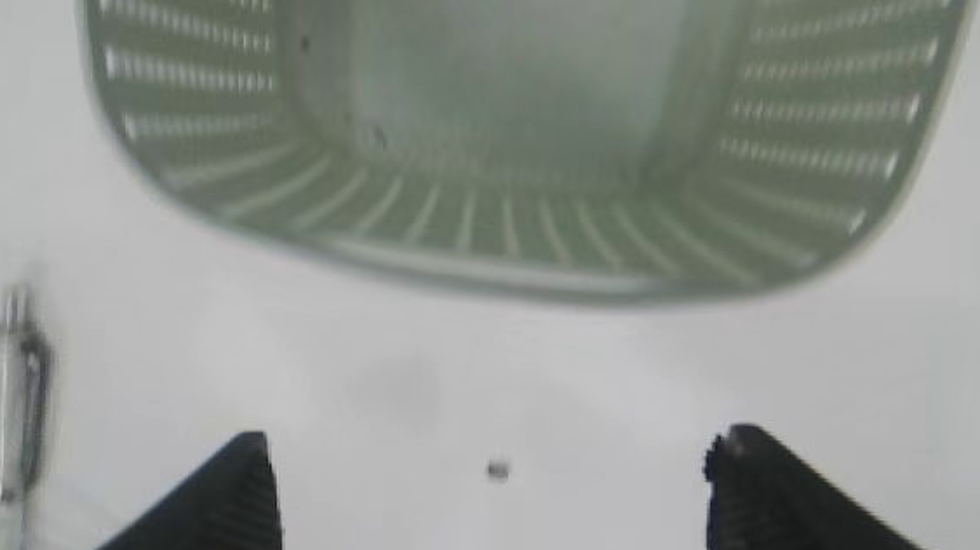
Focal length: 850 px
- How close are the fingertips to the grey pen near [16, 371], distance-wise? Tell me briefly.
- It measures 7.0 inches.
